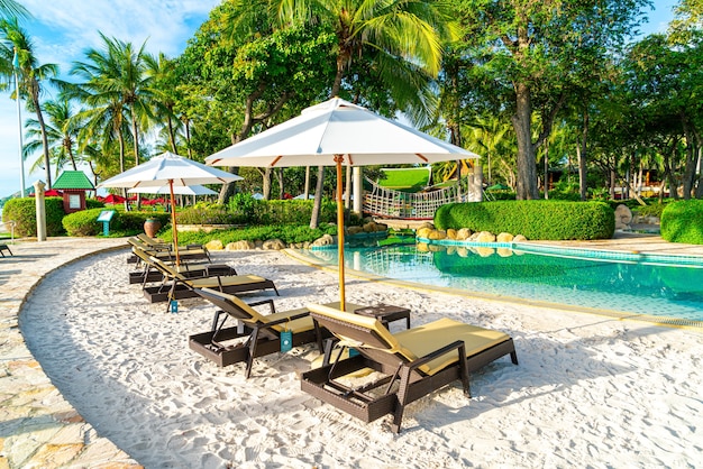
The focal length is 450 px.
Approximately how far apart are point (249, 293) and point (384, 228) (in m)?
14.6

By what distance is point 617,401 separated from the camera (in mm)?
3475

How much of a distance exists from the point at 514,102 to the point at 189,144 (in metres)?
18.3

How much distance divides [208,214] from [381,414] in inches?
582

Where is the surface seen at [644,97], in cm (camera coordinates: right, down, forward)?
(1250, -588, 1914)

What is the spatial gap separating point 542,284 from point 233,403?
23.2 feet

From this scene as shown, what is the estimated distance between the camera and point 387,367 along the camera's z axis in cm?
345

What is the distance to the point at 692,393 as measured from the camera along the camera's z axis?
357cm

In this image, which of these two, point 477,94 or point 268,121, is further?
point 268,121

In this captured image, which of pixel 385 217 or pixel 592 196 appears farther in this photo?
pixel 592 196

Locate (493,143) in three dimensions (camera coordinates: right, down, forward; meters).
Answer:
(10.46, -6.74, 32.97)

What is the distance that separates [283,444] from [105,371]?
225 centimetres

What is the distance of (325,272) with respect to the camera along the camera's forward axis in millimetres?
9820

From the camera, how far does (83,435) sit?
8.84 feet

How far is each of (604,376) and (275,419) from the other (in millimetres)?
2862

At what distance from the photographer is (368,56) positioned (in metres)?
16.3

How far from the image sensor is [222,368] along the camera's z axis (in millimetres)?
4238

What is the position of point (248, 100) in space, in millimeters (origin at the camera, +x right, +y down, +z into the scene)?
(-3897, -5090, 16984)

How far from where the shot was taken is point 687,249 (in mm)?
12188

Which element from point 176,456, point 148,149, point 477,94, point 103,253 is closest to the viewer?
point 176,456

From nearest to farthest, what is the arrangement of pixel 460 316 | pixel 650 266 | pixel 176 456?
pixel 176 456 < pixel 460 316 < pixel 650 266

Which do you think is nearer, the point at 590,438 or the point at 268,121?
the point at 590,438

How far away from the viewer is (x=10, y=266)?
999cm
